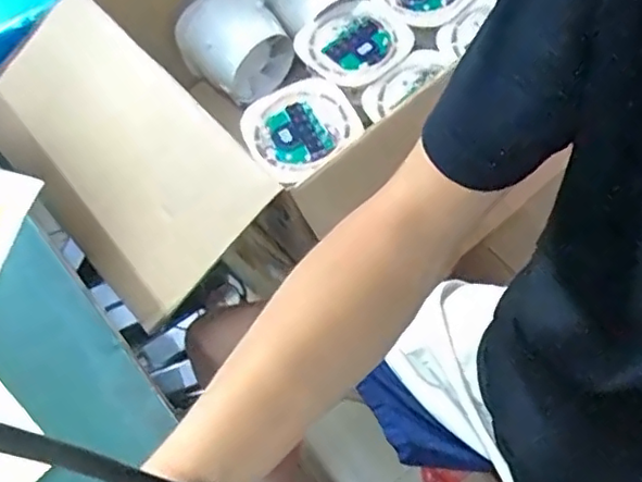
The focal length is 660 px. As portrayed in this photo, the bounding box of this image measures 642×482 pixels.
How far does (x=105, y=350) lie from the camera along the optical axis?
0.375 meters

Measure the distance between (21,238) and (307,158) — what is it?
47.1cm

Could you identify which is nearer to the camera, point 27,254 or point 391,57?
point 27,254

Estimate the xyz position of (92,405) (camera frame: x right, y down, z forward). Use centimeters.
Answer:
(-12.3, 9.0, 35.8)

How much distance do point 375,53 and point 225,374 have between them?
2.327 ft

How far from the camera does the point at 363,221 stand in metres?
0.349

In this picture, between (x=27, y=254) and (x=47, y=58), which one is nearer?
(x=27, y=254)

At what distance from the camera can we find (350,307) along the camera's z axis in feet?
1.066

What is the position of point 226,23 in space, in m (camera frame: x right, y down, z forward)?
(-0.129, -0.300, 0.954)

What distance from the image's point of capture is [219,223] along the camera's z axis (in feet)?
2.274

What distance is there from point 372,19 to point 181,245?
454 millimetres

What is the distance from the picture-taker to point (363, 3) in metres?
0.957

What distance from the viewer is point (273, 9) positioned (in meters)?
0.962

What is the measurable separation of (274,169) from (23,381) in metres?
0.502

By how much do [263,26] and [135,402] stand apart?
0.699m

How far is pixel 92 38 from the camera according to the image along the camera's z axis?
787 millimetres

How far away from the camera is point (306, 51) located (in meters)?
0.941

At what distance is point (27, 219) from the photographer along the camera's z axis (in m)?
0.413

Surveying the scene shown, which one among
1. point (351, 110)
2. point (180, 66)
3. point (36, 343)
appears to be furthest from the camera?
point (180, 66)

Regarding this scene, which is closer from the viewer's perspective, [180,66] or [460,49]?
[460,49]

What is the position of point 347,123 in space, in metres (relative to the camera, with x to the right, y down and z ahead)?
(0.035, -0.149, 0.858)

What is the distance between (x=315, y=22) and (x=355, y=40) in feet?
0.224

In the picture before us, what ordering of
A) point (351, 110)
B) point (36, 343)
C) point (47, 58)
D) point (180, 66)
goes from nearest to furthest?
point (36, 343) → point (47, 58) → point (351, 110) → point (180, 66)
